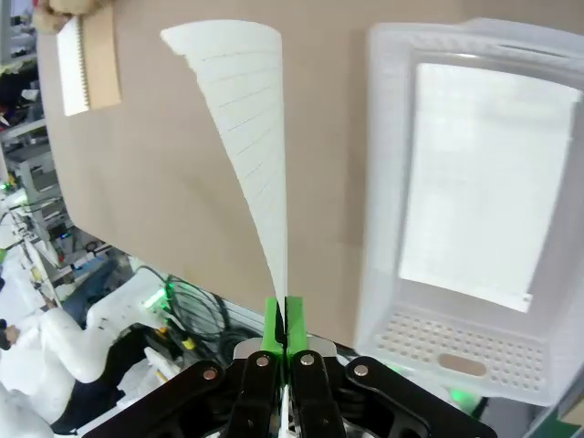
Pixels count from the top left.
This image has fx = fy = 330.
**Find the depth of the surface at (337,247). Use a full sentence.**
From where the picture was taken, the surface at (337,247) is about 36 cm away.

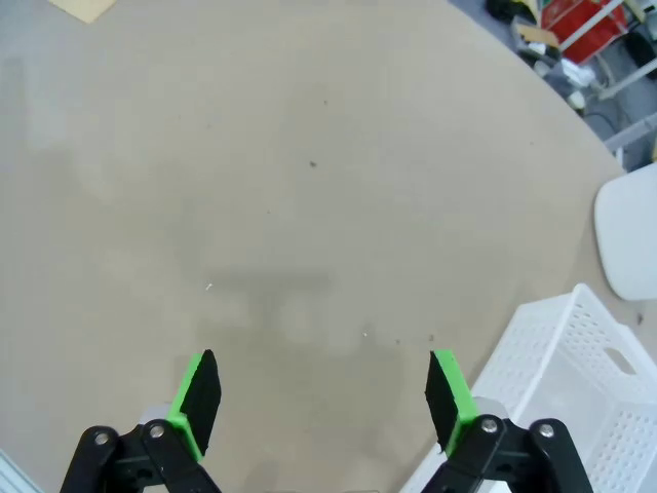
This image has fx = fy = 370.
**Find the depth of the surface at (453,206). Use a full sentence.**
From where the picture was taken, the surface at (453,206) is about 28 cm away.

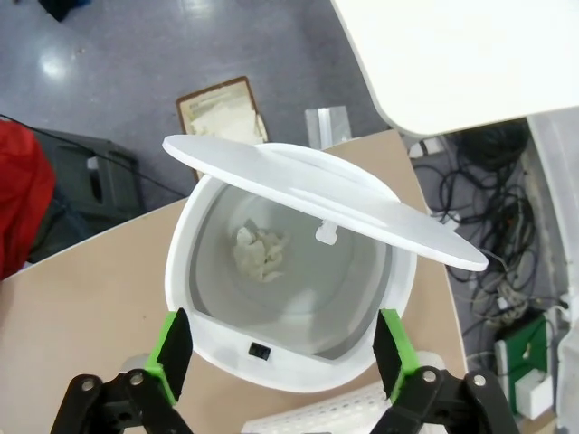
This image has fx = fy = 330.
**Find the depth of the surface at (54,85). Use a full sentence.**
From where the picture was taken, the surface at (54,85) is about 117 cm away.

